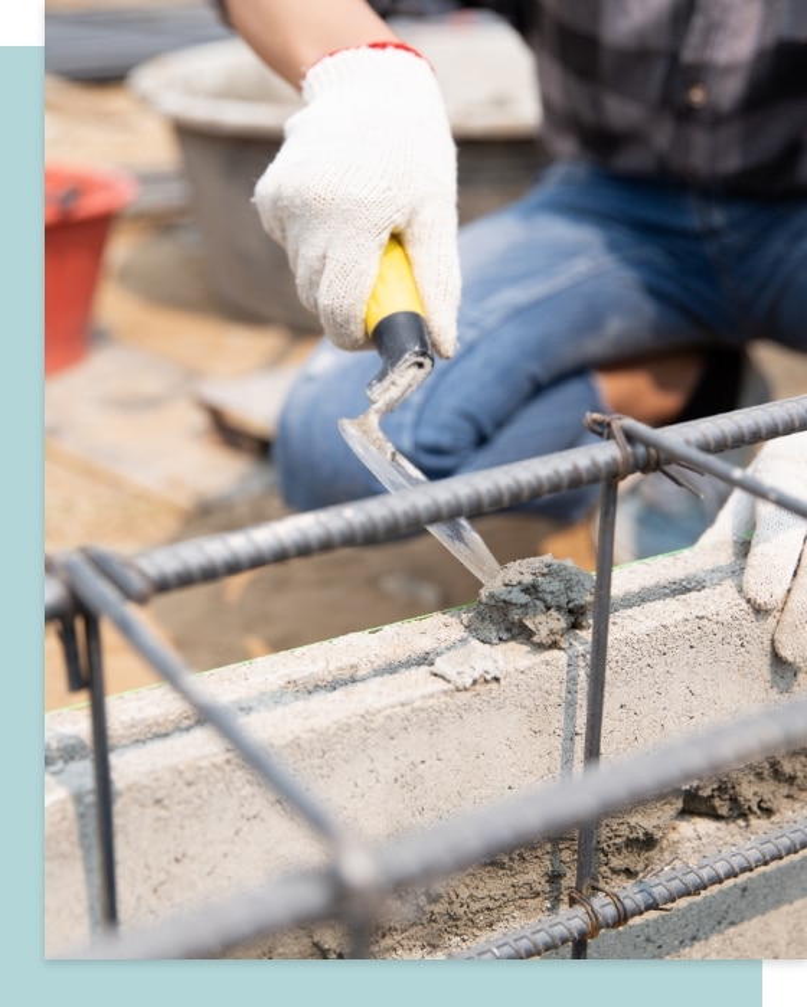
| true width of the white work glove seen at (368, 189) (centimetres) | 10.9 |
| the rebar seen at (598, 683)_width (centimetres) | 0.6 |
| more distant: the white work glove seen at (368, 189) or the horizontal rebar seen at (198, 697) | white work glove |
